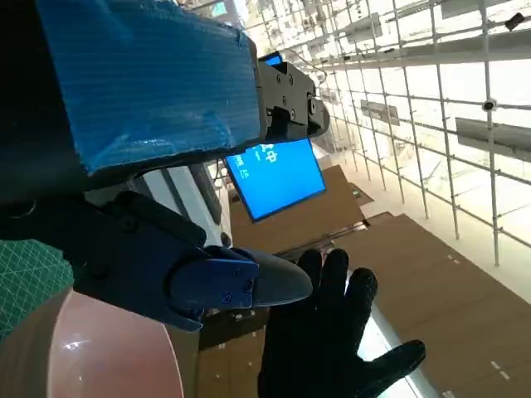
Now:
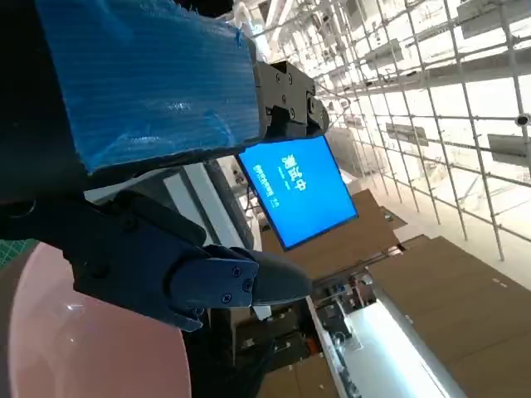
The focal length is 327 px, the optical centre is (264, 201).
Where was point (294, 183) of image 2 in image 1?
[265, 154]
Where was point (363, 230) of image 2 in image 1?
[332, 205]
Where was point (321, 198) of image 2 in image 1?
[291, 171]
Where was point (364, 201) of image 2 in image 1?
[334, 177]
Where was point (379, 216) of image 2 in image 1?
[347, 192]
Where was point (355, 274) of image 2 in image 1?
[321, 247]
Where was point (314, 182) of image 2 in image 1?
[286, 156]
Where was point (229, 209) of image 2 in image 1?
[197, 178]
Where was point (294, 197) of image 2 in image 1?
[265, 169]
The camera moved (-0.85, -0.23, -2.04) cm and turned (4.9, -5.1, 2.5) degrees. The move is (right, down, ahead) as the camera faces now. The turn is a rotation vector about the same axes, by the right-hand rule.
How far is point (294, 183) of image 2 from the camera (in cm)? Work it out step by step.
Match in image 1: (265, 154)
Lens distortion: small
Corrected for the turn = (265, 154) rotated by (-4.9, 5.1, -2.5) degrees = (293, 182)
Parallax in x = 293 - 294 = -1 px, too small to triangulate
Depth by eye ≈ 128.7 cm
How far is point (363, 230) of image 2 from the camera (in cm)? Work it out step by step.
Match in image 1: (332, 205)
Lens distortion: small
Corrected for the turn = (332, 205) rotated by (-4.9, 5.1, -2.5) degrees = (364, 230)
Parallax in x = 364 - 363 = 1 px, too small to triangulate
Depth by eye ≈ 313.2 cm
